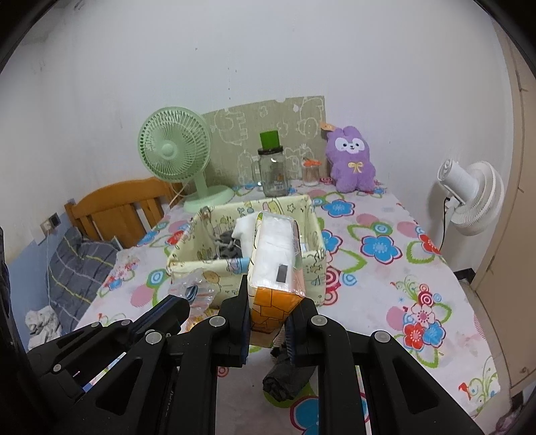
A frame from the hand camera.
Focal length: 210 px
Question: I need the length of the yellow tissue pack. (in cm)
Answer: 6.3 cm

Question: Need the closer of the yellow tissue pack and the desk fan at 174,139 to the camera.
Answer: The yellow tissue pack

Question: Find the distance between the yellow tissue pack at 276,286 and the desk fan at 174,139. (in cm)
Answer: 49.3 cm

